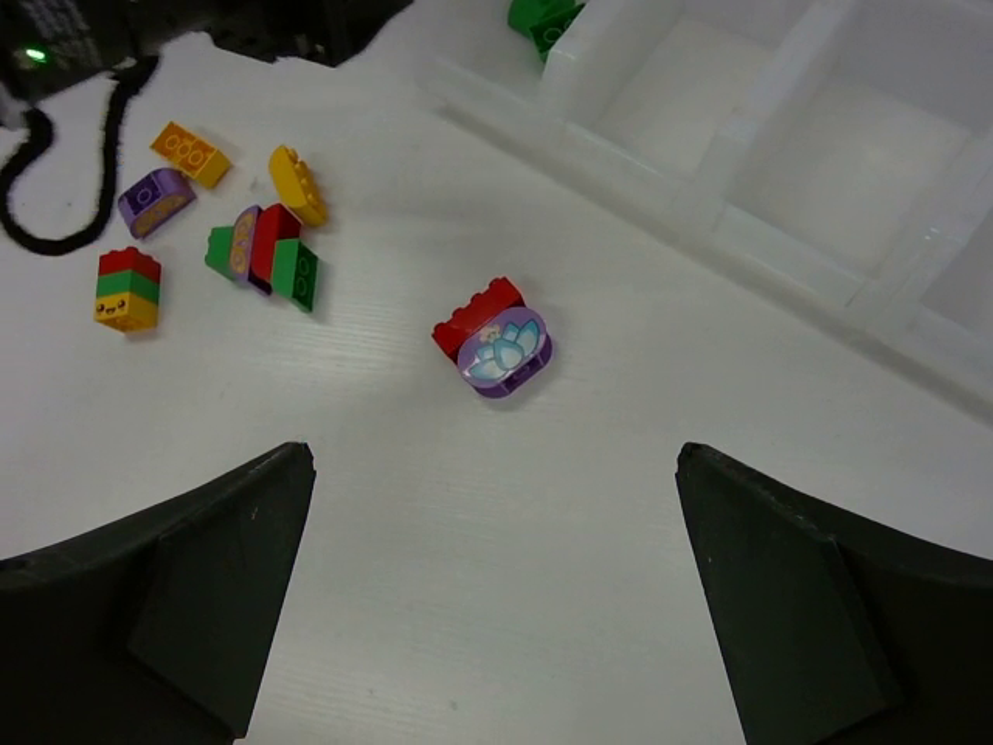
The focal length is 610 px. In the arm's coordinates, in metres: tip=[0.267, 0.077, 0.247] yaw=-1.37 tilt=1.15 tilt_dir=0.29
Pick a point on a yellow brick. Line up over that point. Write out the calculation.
Yellow brick: pixel (121, 311)
Where the gripper would land: (578, 513)
Gap right in the picture ≈ -0.339 m
Gap up in the picture ≈ 0.154 m
Picture right, in the arm's axes = (cos(yaw), sin(yaw)) = (cos(-1.37), sin(-1.37)) = (0.199, -0.980)
Picture up, in the arm's axes = (-sin(yaw), cos(yaw)) = (0.980, 0.199)
Move = gap right * picture right + gap up * picture up = -0.339 * (0.199, -0.980) + 0.154 * (0.980, 0.199) = (0.083, 0.363) m
Target = tip + move = (0.267, 0.077) + (0.083, 0.363) = (0.350, 0.440) m
Distance to move = sqrt(0.083^2 + 0.363^2) = 0.372 m
Already lined up (within 0.02 m)? 0.372 >= 0.02, so no
